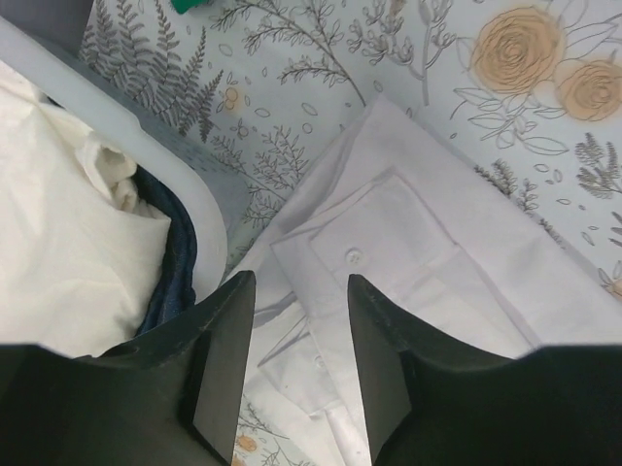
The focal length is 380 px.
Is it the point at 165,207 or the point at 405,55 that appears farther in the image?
the point at 405,55

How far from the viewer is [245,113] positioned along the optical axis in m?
0.248

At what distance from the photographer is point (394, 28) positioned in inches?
7.94

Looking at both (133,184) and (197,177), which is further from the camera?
(133,184)

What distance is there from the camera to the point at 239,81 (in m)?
0.242

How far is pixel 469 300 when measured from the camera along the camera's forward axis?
23.2 centimetres

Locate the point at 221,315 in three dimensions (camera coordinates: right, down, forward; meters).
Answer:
(-0.021, 0.020, 0.099)

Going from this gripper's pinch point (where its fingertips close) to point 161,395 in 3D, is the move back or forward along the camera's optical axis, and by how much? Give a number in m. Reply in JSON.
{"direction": "back", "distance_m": 0.094}

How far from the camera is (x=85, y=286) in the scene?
19.0 centimetres

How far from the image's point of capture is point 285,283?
27.6 centimetres

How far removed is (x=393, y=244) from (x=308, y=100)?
102mm

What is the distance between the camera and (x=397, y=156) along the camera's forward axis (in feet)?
0.721

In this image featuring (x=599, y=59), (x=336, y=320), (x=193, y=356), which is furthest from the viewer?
(x=336, y=320)

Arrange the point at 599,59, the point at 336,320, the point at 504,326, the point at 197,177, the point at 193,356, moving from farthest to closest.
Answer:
the point at 336,320 → the point at 504,326 → the point at 599,59 → the point at 197,177 → the point at 193,356

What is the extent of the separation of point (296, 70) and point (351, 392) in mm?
228

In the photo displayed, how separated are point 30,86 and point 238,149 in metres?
0.118

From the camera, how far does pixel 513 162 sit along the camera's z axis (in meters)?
0.201

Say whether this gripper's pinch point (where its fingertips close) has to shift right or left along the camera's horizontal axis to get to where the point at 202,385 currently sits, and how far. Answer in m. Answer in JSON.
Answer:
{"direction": "left", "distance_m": 0.019}

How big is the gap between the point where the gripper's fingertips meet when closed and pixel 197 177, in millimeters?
59

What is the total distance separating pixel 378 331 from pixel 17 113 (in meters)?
0.223

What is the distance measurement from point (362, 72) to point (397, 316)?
162mm

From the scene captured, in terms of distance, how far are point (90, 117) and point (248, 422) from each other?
0.937 feet

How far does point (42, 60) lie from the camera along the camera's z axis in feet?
0.532

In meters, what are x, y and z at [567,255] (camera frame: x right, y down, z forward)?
(0.143, 0.010, 0.205)

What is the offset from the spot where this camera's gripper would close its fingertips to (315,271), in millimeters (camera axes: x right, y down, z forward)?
(10, 6, 115)

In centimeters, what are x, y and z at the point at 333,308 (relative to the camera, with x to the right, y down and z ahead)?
(2.1, 5.0, 26.9)

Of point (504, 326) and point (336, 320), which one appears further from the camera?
point (336, 320)
